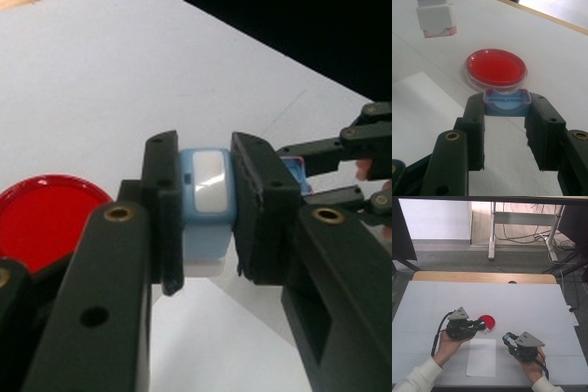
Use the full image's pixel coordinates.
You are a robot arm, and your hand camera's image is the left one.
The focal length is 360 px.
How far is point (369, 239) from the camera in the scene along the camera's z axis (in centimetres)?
7.2

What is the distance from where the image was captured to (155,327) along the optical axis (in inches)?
7.60

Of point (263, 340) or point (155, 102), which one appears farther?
point (155, 102)

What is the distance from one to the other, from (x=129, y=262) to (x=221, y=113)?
0.975 ft

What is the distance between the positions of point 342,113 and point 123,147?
26.0cm

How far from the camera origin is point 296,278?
0.270ft

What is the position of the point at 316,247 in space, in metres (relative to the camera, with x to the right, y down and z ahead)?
(0.023, 0.010, 0.070)

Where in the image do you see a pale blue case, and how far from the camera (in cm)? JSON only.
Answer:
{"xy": [205, 205], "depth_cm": 9.9}

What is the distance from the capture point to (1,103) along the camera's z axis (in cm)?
26.9

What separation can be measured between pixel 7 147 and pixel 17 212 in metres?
0.070

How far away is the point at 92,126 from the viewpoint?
0.927 feet

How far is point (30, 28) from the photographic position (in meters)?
0.347

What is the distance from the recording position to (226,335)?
0.202 m

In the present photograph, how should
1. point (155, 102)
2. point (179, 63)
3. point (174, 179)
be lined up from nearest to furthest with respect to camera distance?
1. point (174, 179)
2. point (155, 102)
3. point (179, 63)

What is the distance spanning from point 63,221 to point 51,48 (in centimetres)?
21.5

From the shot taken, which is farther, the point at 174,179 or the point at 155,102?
the point at 155,102

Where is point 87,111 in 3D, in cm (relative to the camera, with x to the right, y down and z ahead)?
(-9.1, -7.0, 29.2)

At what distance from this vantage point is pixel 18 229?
193 mm
